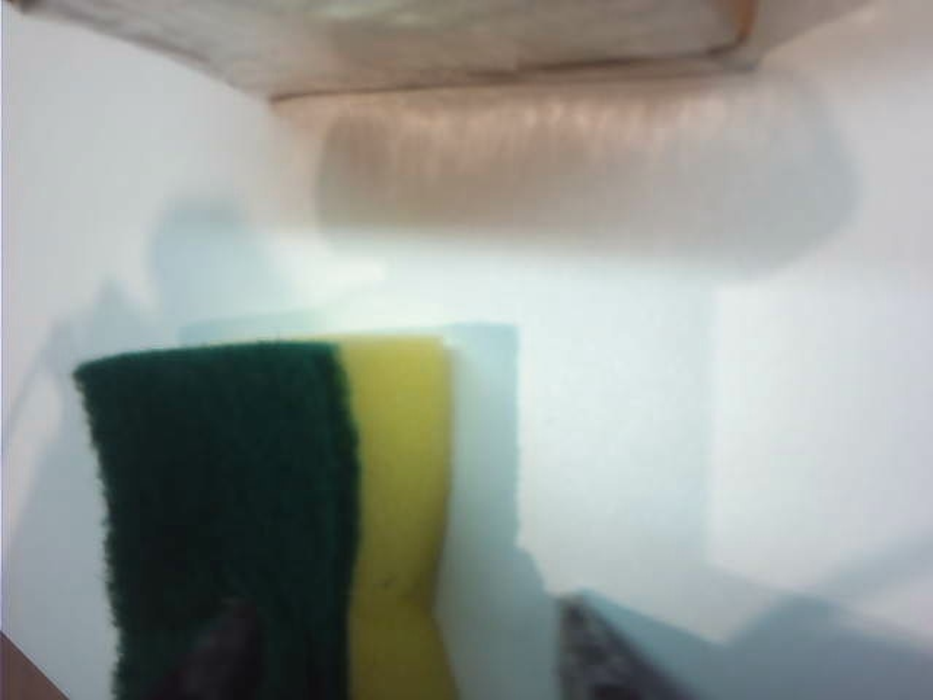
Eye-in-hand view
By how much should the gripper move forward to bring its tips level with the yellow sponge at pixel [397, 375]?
1.0 in

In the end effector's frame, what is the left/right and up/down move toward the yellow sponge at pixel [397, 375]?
0.2 in to the left / 0.9 in up

